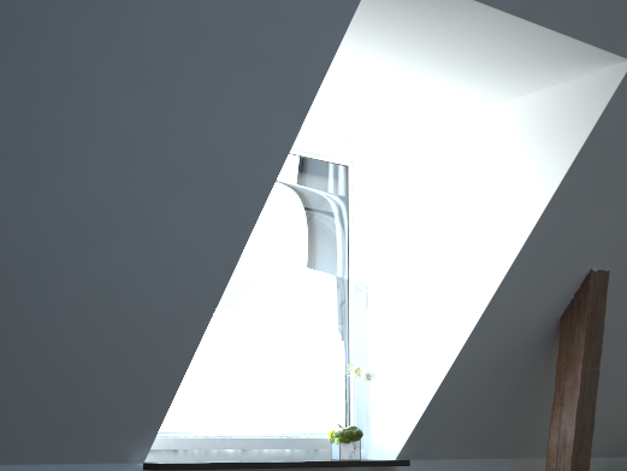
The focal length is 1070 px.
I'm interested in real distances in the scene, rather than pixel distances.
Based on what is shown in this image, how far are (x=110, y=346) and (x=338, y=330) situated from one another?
1792 centimetres

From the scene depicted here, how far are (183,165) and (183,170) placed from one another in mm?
19

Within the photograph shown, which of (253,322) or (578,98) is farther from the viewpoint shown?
(253,322)

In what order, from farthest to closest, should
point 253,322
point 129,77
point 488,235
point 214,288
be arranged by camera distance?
point 253,322 → point 488,235 → point 214,288 → point 129,77

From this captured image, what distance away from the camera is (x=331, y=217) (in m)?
11.1

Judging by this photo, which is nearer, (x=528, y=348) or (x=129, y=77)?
(x=129, y=77)

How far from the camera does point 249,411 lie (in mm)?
20725

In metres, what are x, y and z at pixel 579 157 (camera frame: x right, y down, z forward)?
(1.14, -0.33, 4.64)

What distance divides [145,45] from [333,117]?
6.58ft

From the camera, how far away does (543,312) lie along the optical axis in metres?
5.15

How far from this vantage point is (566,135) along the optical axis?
468cm

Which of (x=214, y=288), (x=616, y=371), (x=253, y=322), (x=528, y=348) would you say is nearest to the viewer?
(x=214, y=288)

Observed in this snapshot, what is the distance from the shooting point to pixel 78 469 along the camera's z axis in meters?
4.10

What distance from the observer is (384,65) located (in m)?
4.50

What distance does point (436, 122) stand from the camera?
528 centimetres

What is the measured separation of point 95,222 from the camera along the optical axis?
3531mm

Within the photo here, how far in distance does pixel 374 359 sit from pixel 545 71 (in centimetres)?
169

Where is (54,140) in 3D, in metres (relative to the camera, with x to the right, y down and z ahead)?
(-0.80, -0.29, 3.29)

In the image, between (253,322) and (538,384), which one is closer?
(538,384)

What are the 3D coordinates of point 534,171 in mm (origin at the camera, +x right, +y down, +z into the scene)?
(977, -278, 4784)

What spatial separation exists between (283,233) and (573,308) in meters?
5.92

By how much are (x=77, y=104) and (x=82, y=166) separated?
22 cm

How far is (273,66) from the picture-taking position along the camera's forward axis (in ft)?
11.7
